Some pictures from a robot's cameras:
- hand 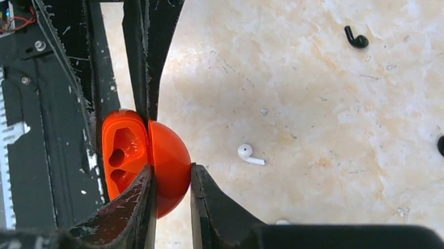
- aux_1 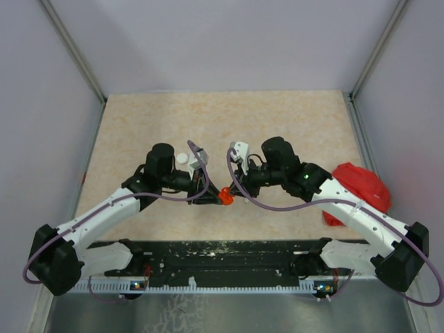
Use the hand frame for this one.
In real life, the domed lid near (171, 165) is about 4 cm long.
